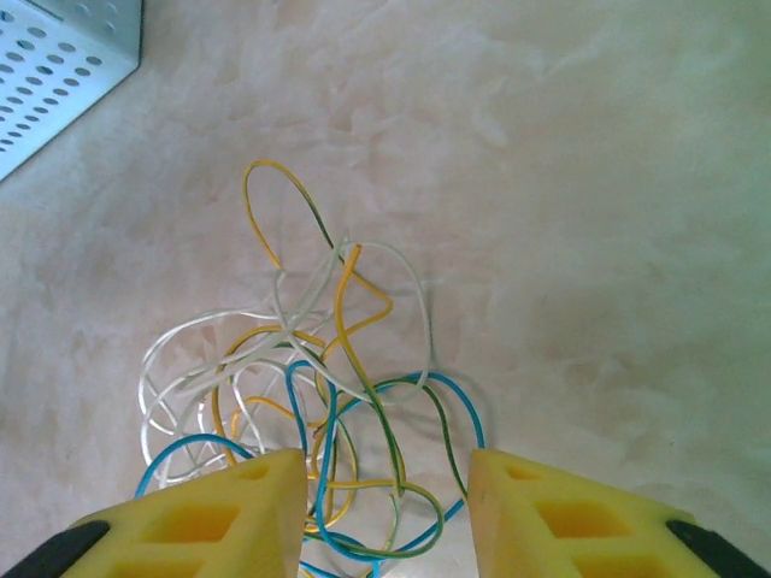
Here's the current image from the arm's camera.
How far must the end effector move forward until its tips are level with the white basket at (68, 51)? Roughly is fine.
26 cm.

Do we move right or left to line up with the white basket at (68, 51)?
Left.

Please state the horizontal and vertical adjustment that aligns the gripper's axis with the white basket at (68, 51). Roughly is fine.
Left by 19 cm, up by 8 cm.

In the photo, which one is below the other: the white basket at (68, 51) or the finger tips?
The finger tips.

